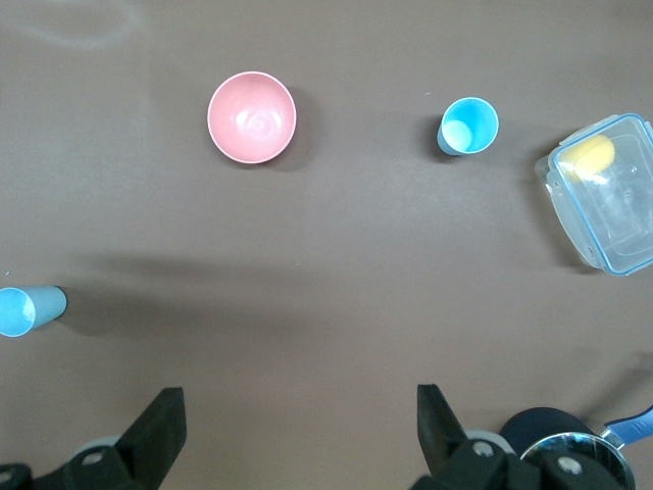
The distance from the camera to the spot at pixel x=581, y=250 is fifty-seven centimetres.
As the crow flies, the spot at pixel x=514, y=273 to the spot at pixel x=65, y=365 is seventy-seven centimetres.
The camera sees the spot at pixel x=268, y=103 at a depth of sixty-one centimetres.
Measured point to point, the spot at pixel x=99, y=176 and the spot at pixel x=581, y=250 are seventy-six centimetres apart.
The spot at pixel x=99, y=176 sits sixty-five centimetres from the camera.
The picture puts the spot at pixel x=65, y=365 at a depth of sixty-eight centimetres.
